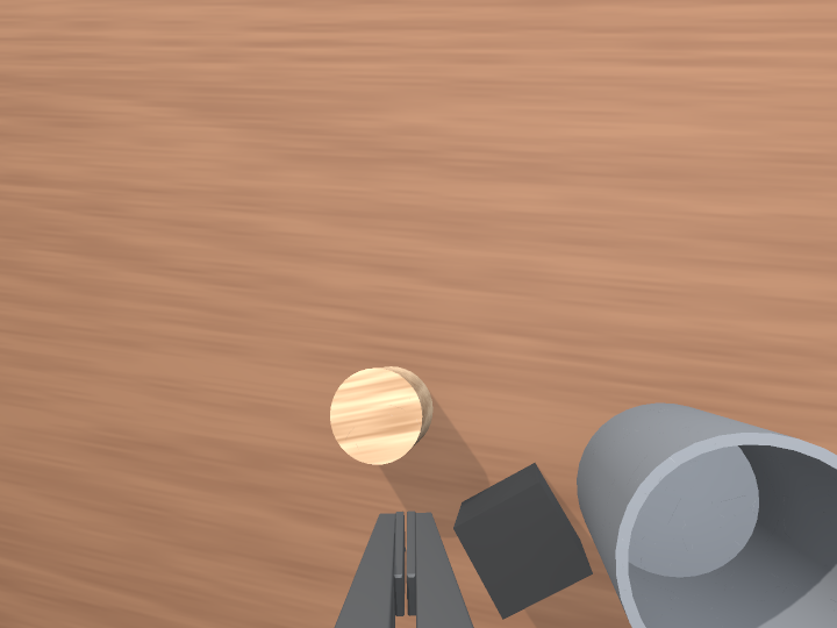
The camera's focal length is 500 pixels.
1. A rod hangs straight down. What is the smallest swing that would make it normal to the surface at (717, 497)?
0 degrees.
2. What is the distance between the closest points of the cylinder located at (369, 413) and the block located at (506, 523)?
0.031 m.
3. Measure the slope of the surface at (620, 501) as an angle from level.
90 degrees.
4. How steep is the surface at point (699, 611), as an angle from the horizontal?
90 degrees.
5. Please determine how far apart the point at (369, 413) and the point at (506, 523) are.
0.064 m.
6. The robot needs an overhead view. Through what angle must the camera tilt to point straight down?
11 degrees.
